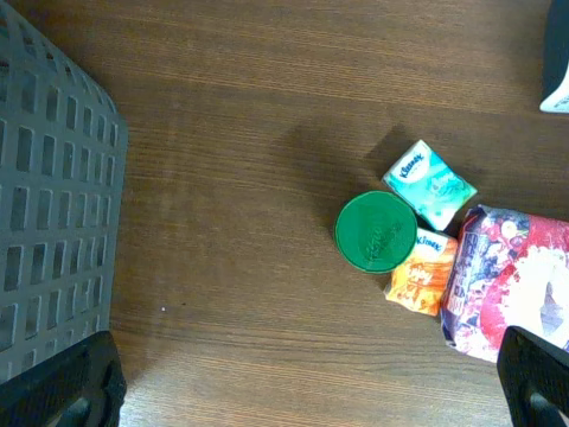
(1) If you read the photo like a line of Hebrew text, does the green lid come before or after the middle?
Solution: before
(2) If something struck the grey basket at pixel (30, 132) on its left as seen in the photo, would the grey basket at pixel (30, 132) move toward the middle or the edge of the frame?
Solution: the middle
